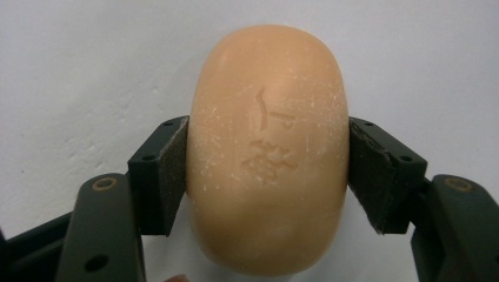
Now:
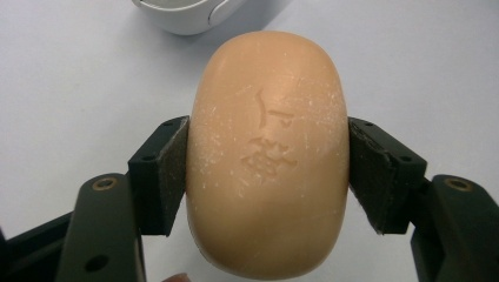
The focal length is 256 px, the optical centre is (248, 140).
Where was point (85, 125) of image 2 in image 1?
out of view
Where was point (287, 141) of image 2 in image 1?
moved
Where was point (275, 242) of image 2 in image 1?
moved
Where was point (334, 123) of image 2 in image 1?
moved
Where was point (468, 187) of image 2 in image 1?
on the gripper
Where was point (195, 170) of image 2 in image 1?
moved
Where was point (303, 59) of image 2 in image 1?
moved
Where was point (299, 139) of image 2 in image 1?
moved
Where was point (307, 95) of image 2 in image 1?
moved
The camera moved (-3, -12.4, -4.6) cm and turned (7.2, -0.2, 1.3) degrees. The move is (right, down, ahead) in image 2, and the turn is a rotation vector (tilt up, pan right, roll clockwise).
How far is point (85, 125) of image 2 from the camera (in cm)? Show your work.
Same point in image 1: out of view, so can't triangulate
Depth by eye ≈ 19.0 cm
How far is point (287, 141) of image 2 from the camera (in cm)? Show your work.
Same point in image 1: it moved, so can't triangulate
Depth by eye ≈ 8.1 cm
